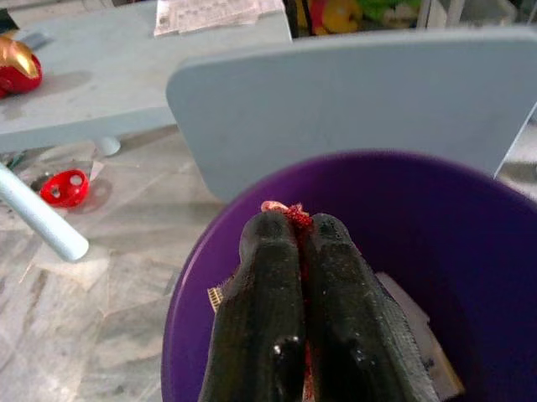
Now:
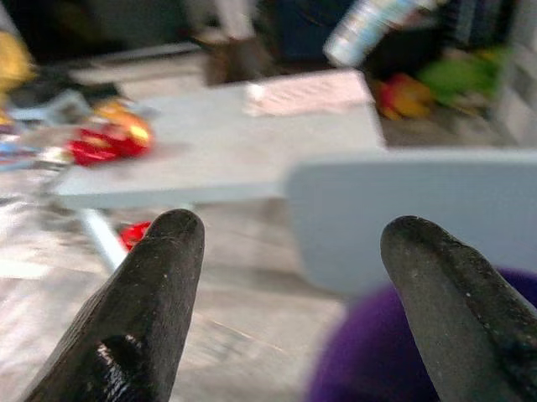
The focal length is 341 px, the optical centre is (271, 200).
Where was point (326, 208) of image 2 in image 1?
[213, 116]
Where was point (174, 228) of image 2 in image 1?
on the gripper
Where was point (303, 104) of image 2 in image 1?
[212, 17]
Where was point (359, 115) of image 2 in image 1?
[271, 25]
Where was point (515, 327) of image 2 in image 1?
on the gripper
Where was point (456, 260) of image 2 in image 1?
on the gripper
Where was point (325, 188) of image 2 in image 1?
[207, 92]
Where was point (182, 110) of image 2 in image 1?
[76, 35]
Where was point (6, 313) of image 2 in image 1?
out of view
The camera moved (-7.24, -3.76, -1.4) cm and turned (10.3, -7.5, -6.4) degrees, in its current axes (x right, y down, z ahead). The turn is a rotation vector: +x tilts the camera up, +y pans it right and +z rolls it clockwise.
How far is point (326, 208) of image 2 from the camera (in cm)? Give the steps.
Match in image 1: (213, 116)
Lens distortion: small
Without the rotation = (213, 116) rotated by (-10.3, 7.5, 6.4) degrees = (265, 176)
Shift in x = 265 − 326 = -61 px
Pixels from centre = 265 − 271 = -6 px
Depth = (focal length × move right − pixels from centre × move ahead) / shift = (341 × (-7.24) − (-6) × (-1.4)) / (-61) = (-2468.84 − 8.4) / (-61) = -2477.24 / (-61) = 40.6 cm
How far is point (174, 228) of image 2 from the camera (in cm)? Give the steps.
Match in image 1: it moves with the camera, so can't triangulate
Depth ≈ 8.5 cm
